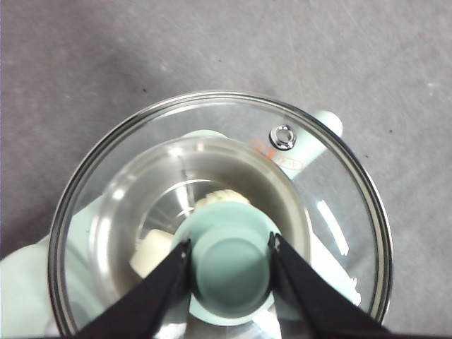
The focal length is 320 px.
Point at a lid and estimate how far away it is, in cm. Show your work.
Location: (140, 183)
Edges: (55, 216), (380, 202)
Size in pixels = √((380 − 55)² + (216 − 202)²) = 325 px
True size ≈ 15.9 cm
Depth = focal length × true size ÷ size in pixels = 320 × 15.9 ÷ 325 = 15.7 cm
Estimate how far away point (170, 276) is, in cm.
9.2
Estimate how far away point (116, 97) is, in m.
0.386
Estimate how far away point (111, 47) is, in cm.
39.9
